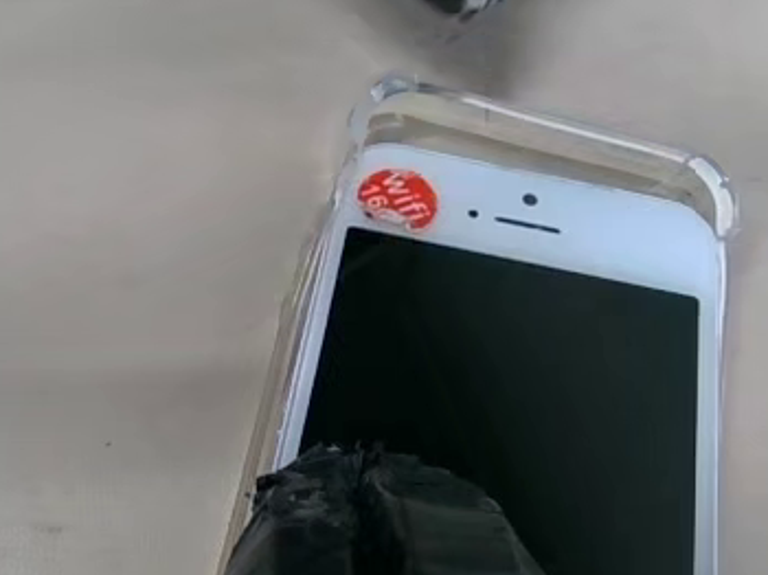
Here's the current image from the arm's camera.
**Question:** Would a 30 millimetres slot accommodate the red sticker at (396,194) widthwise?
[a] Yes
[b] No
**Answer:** [a] Yes

